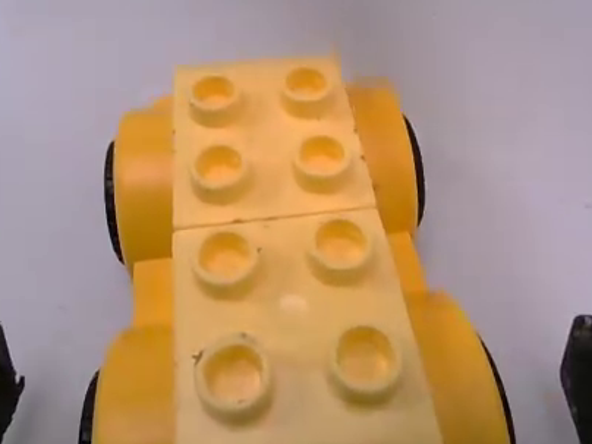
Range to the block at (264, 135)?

9.4cm

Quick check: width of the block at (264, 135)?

2.9cm

